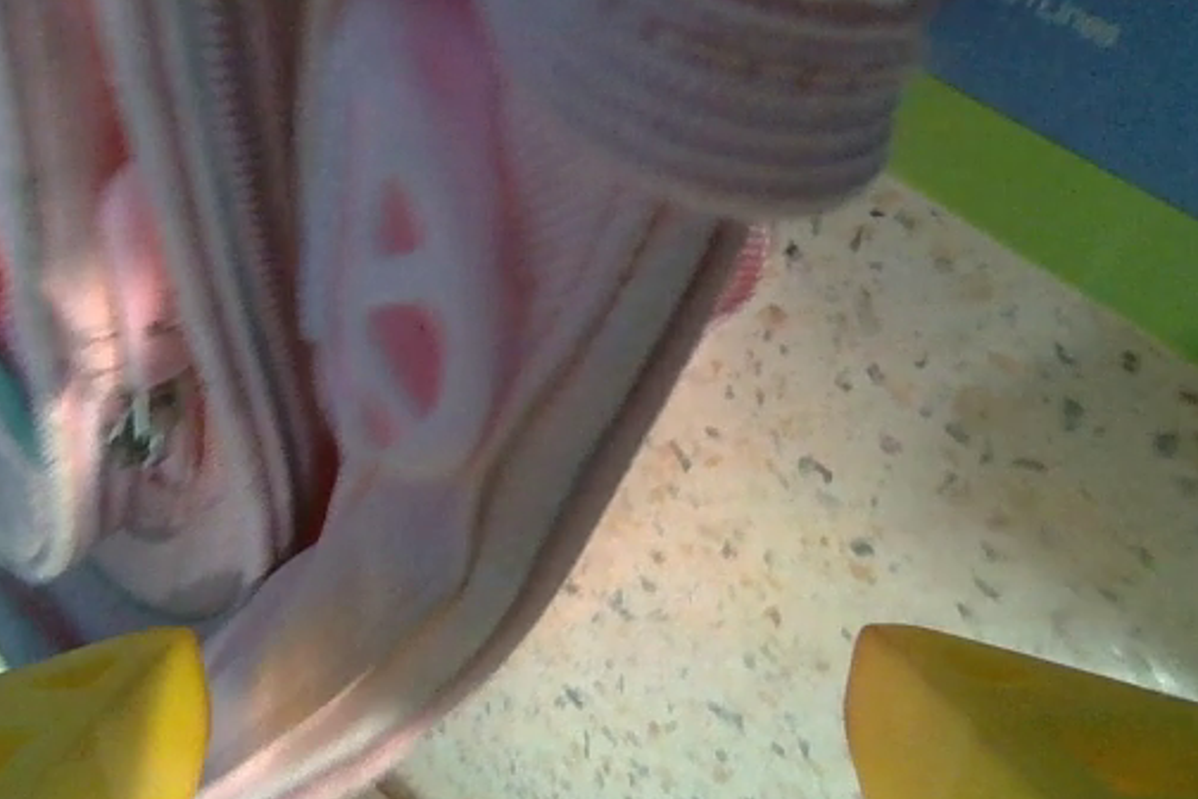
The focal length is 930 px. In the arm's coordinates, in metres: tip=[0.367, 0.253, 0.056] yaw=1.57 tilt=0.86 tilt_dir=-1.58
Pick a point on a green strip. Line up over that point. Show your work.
Green strip: at (1192, 286)
Going straight down, the gripper lands at: (526, 676)
Error right in the image ≈ 0.035 m
Error up in the image ≈ 0.042 m
Image right, in the arm's axes = (cos(yaw), sin(yaw)) = (cos(1.57), sin(1.57)) = (0.001, 1.000)
Image up, in the arm's axes = (-sin(yaw), cos(yaw)) = (-1.000, 0.001)
Move = error right × image right + error up × image up = 0.035 × (0.001, 1.000) + 0.042 × (-1.000, 0.001) = (-0.042, 0.035) m
Goal = tip + move = (0.367, 0.253) + (-0.042, 0.035) = (0.325, 0.288) m
Distance to move = √((-0.042)² + 0.035²) = 0.055 m
Lined up before the move (within 0.02 m)? 0.055 ≥ 0.02, so no
